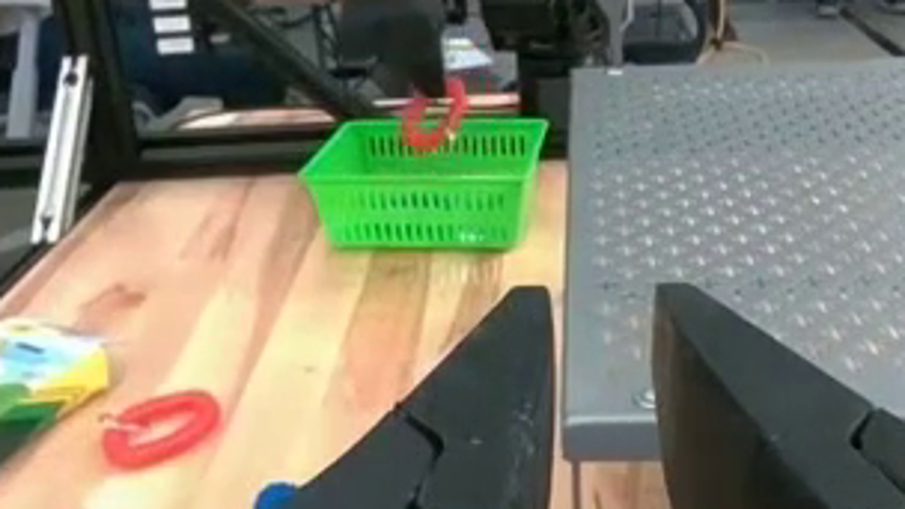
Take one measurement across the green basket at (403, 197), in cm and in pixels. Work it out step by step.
Actual size ~ 14.9 cm
Edges: (305, 184), (534, 184)
Size in the image = 534 - 305 = 229 px
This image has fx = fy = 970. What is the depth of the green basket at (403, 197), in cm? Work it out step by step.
Depth = focal length * actual size / size in the image = 970 * 14.9 / 229 = 63.1 cm
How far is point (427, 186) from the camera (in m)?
0.615
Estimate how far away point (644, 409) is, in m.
0.243
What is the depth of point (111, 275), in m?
0.627
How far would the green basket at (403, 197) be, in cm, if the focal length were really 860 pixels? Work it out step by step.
Depth = focal length * actual size / size in the image = 860 * 14.9 / 229 = 56.0 cm
